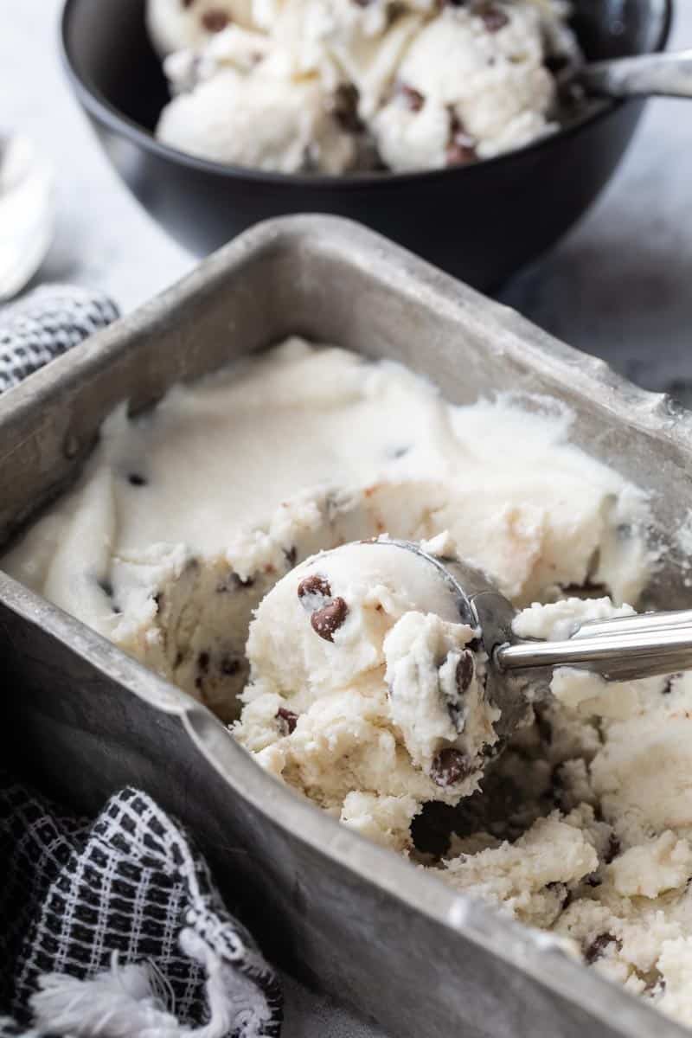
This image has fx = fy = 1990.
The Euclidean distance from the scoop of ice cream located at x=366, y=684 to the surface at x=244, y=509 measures 6.5 centimeters.
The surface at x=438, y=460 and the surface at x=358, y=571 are 5.7 centimeters apart.
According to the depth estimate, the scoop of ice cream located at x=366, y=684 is 41.8 centimeters from the camera.
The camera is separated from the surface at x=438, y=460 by 47.0 centimeters.
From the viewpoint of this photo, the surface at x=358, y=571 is 42.2 centimeters away.
